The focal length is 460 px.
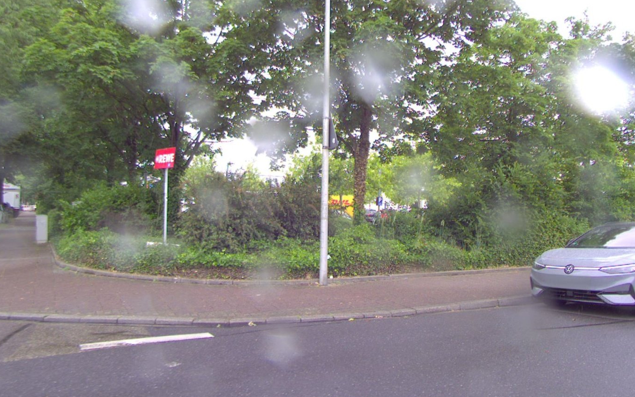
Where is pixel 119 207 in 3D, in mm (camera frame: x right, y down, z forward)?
(-6136, 262, 14045)

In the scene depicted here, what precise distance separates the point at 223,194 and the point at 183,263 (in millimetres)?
1823

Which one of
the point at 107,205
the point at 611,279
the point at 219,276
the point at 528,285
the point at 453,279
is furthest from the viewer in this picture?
the point at 107,205

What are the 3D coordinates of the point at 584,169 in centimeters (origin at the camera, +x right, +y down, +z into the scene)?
(899, -93, 1569)

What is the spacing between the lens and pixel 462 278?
392 inches

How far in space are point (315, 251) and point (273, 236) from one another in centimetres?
128

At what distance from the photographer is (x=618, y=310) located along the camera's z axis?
7.40 meters

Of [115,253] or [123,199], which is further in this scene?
[123,199]

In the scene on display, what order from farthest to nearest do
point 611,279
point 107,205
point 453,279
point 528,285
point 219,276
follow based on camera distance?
point 107,205
point 453,279
point 219,276
point 528,285
point 611,279

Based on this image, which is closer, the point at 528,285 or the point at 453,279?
the point at 528,285

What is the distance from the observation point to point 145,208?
14.4 metres

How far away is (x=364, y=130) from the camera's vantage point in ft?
43.0

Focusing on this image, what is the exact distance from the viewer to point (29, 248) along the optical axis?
12.4 m

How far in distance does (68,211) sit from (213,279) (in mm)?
7413

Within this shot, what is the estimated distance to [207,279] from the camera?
8636mm

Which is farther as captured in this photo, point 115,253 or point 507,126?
point 507,126

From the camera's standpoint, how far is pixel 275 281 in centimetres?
873

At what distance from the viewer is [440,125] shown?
54.8 ft

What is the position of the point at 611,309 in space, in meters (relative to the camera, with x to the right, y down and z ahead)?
(4.71, 1.71, 7.47)

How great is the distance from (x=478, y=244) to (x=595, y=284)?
4595 mm

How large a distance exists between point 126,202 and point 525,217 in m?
11.6

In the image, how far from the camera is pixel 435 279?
9656mm

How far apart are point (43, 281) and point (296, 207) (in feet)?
18.3
